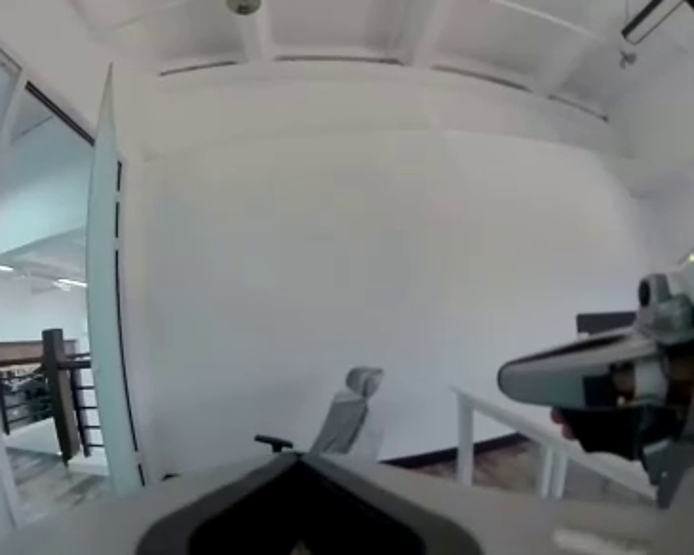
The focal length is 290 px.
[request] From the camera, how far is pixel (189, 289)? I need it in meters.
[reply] It's about 1.59 m away.
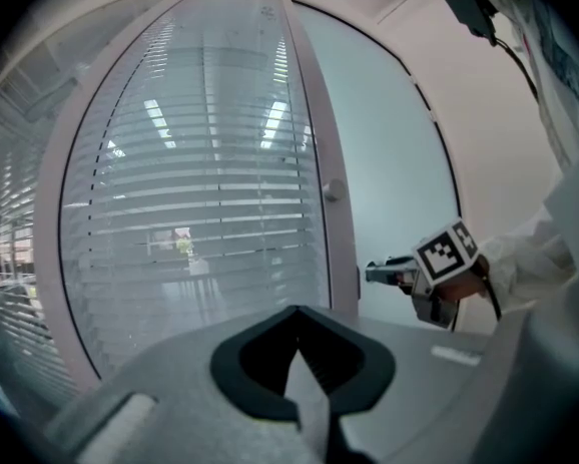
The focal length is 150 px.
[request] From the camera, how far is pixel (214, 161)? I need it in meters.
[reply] It's about 0.17 m away.
